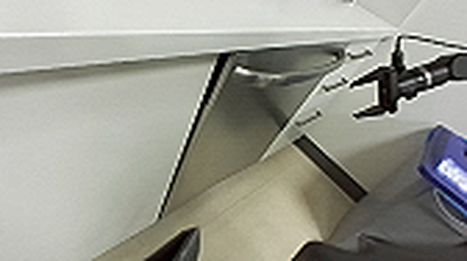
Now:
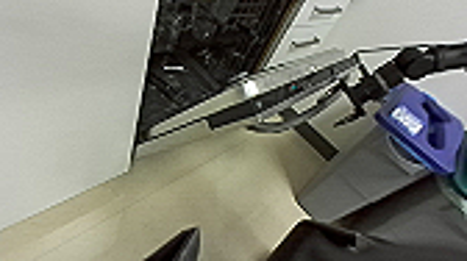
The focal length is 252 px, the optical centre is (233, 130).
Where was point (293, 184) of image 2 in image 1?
[321, 228]
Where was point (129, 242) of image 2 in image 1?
out of view
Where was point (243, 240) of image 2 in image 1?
out of view
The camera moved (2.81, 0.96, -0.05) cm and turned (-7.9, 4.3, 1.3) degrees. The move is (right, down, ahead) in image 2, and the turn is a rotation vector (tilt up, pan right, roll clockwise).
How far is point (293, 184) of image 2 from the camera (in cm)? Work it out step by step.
Match in image 1: (321, 228)
Lens distortion: small
Corrected for the turn = (321, 228) rotated by (7.9, -4.3, -1.3) degrees = (299, 186)
Shift in x = 299 - 293 = 6 px, too small to triangulate
Depth ≈ 144.7 cm
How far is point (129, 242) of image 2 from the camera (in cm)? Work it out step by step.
Match in image 1: out of view, so can't triangulate
Depth ≈ 93.6 cm
